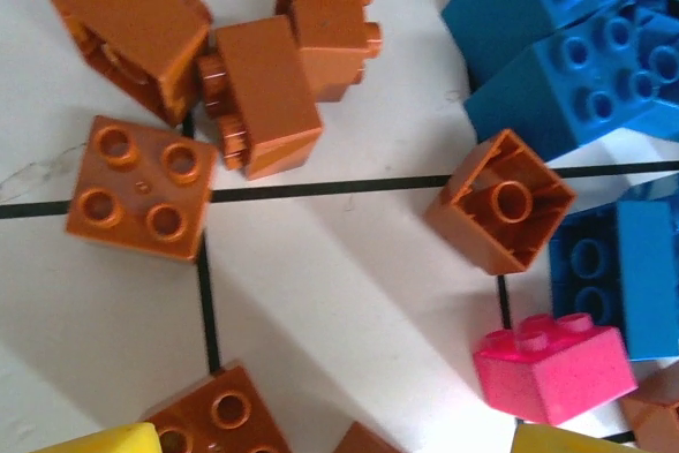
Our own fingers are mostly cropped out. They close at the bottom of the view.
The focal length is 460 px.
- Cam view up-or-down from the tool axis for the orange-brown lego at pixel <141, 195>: up
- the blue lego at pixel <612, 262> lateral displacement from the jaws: right by 9 centimetres
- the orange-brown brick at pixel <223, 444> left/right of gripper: left
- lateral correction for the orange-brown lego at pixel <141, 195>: left
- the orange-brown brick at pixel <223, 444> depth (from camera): 12 centimetres
